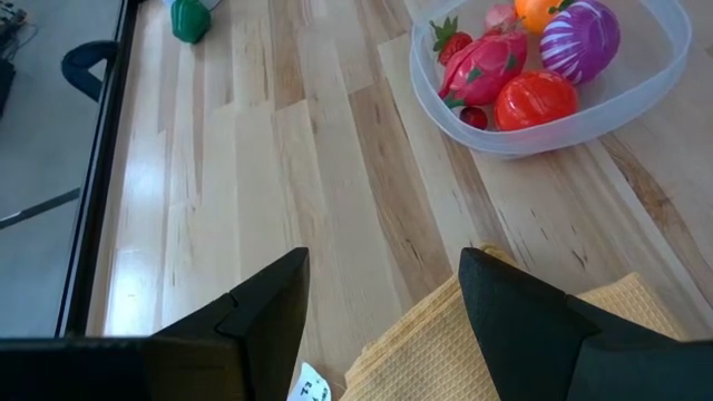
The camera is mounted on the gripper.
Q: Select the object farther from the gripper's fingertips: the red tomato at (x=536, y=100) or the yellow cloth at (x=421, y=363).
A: the red tomato
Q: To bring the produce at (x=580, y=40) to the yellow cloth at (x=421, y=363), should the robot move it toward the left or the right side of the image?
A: left
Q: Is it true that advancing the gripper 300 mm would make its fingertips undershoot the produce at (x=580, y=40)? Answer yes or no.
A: no
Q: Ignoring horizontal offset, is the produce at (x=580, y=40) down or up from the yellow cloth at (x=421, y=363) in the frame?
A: up
